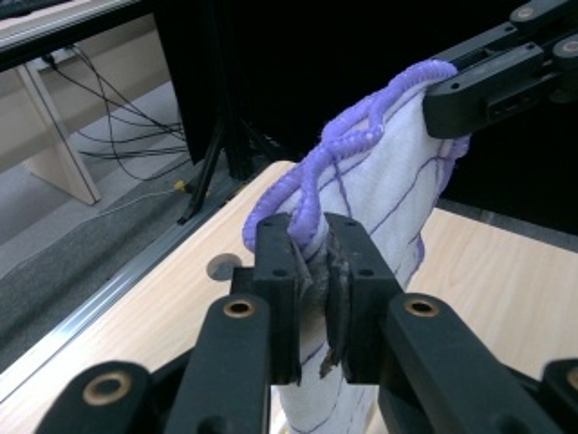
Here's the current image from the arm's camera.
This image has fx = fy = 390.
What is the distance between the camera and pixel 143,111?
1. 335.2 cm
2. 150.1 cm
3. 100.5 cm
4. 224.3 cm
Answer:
4
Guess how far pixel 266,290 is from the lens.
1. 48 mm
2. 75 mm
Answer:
2
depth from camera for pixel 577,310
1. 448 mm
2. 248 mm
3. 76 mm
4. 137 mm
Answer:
1
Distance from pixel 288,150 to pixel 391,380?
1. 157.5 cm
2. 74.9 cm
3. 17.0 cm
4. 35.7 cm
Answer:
1
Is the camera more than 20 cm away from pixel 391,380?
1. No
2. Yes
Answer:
1
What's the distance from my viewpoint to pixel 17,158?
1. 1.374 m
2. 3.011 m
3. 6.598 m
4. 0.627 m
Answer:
1
